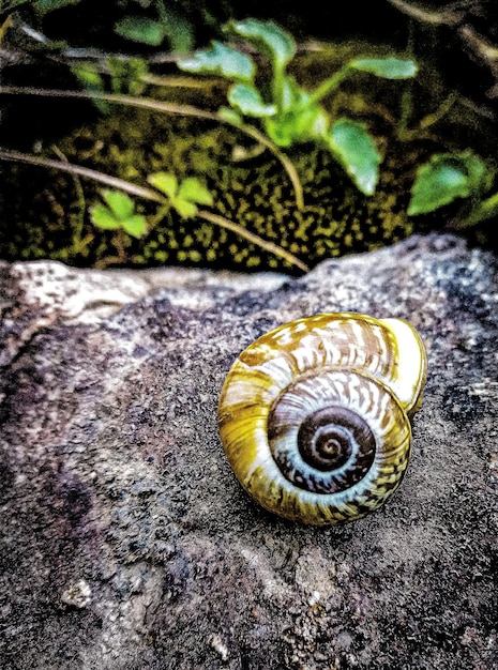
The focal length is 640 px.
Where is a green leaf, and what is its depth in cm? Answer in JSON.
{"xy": [447, 181], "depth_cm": 8.7}
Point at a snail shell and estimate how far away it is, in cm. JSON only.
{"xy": [325, 415], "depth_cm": 6.6}
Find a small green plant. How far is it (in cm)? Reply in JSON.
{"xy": [290, 99], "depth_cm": 9.4}
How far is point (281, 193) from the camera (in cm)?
9.5
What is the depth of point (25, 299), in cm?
7.8
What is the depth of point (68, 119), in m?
0.10
